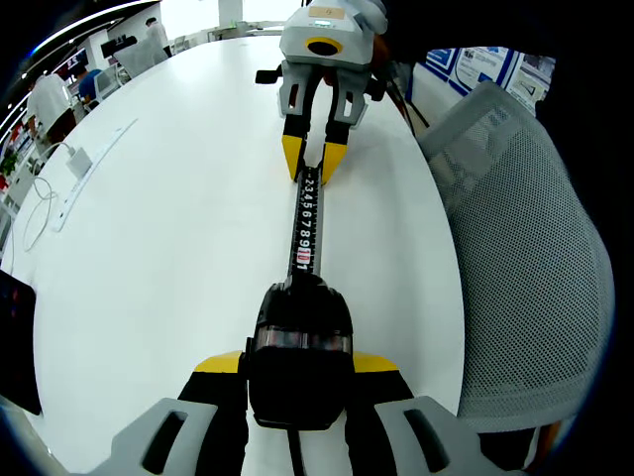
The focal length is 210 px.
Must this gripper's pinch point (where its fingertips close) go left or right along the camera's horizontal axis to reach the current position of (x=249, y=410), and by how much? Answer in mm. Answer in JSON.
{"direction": "left", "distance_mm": 47}

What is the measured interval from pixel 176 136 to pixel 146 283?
9.44 inches

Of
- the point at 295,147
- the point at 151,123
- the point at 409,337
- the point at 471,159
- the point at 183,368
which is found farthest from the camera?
the point at 151,123

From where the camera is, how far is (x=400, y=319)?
0.169 metres

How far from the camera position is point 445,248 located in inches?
8.09

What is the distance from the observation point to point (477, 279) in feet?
0.641

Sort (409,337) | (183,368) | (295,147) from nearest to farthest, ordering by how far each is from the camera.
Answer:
(183,368) < (409,337) < (295,147)

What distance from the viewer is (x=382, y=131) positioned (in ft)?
0.958

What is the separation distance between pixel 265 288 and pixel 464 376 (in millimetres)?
247

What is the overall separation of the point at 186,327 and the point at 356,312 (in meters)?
0.144

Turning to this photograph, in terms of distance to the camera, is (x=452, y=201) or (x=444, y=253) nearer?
(x=444, y=253)

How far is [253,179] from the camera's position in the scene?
0.219 metres

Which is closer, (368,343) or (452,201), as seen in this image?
(368,343)

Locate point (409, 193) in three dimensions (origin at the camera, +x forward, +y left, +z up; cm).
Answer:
(23.4, -13.1, 7.2)

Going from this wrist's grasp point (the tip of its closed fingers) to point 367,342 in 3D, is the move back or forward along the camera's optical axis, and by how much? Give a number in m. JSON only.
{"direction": "forward", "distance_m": 0.043}

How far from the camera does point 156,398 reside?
0.116 meters

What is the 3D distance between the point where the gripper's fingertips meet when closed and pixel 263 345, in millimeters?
54

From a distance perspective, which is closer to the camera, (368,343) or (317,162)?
(368,343)

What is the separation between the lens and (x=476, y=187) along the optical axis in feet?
0.715

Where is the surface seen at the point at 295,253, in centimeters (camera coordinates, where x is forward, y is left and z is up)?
(17.8, 0.8, -0.2)

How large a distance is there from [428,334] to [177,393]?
0.231 m

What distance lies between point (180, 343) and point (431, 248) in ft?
0.866

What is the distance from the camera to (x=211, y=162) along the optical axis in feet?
0.751

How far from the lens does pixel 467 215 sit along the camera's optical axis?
232 millimetres

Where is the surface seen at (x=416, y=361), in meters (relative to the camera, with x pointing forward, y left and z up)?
(0.153, -0.101, -0.100)

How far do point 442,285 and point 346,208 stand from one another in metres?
0.132

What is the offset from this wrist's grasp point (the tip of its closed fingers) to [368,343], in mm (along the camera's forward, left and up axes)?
(43, -49, -18)
